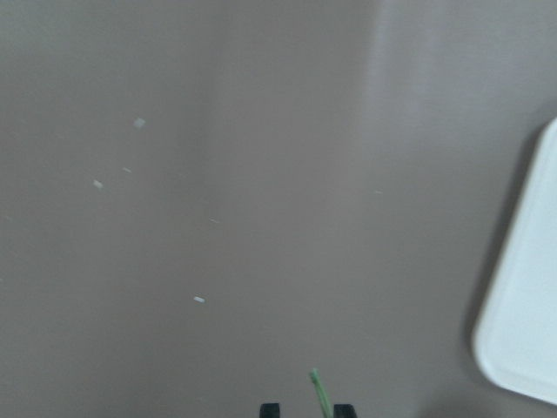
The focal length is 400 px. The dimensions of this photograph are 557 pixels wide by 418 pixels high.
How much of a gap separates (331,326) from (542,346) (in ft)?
0.500

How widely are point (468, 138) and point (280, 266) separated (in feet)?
0.532

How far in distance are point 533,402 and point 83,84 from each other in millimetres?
391

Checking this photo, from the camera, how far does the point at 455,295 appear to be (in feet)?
0.942

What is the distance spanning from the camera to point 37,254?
0.282 meters

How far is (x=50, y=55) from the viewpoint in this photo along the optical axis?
0.283 metres

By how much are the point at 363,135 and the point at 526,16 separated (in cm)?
14.6

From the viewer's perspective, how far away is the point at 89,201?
0.283 m

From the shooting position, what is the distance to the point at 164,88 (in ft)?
0.932

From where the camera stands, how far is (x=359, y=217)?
11.27 inches

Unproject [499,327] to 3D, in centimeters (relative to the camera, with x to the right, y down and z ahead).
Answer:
(15.7, 8.3, 28.7)

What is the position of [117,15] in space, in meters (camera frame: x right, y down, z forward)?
(-0.113, -0.138, 0.284)

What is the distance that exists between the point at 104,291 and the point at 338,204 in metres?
0.175

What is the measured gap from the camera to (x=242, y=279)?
0.284 meters

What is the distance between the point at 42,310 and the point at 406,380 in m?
0.260

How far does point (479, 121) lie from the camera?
28.8 cm

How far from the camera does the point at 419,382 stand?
28.6 cm

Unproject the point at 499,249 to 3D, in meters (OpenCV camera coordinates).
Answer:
(0.157, 0.027, 0.288)
